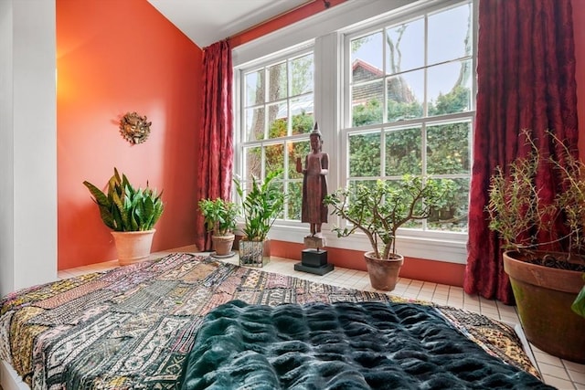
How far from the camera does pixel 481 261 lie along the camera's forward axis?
1685mm

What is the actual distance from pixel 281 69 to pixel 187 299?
2.41 m

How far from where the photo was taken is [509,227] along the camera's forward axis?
4.70ft

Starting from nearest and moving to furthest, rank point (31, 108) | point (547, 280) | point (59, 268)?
point (547, 280) → point (31, 108) → point (59, 268)

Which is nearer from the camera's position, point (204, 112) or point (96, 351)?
point (96, 351)

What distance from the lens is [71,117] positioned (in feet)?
7.72

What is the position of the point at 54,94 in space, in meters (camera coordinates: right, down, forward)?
(-1.65, -0.69, 1.91)

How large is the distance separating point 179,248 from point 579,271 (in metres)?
3.14

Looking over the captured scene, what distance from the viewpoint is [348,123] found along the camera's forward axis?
7.90ft

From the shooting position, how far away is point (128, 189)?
2.39 m

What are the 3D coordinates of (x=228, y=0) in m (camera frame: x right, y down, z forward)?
(-0.60, -1.85, 2.63)

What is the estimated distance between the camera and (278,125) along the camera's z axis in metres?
2.90

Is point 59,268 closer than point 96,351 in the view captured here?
No

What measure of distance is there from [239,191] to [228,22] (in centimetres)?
180

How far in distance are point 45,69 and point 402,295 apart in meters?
2.77

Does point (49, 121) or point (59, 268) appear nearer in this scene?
point (49, 121)

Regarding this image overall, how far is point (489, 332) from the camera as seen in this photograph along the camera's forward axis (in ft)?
3.49

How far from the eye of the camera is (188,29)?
10.1 feet

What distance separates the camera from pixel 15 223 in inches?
69.2

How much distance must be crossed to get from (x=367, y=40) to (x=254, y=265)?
6.99 feet

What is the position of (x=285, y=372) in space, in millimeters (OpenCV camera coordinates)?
(-19, 502, 784)

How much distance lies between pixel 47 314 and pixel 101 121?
196 cm

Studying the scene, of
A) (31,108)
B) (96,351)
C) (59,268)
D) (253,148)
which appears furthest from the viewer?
(253,148)
